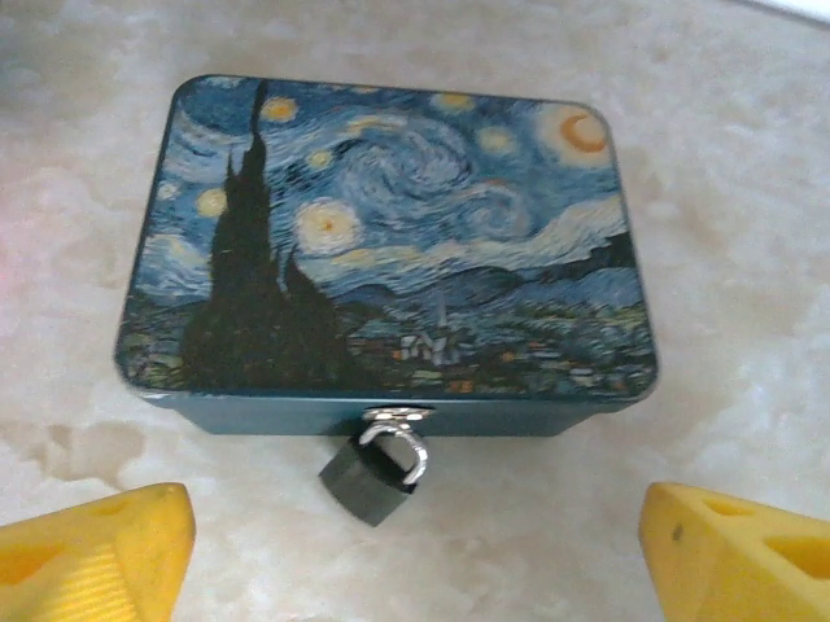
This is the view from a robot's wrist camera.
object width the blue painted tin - 17 centimetres
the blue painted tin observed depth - 17 centimetres
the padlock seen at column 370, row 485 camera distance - 19 centimetres
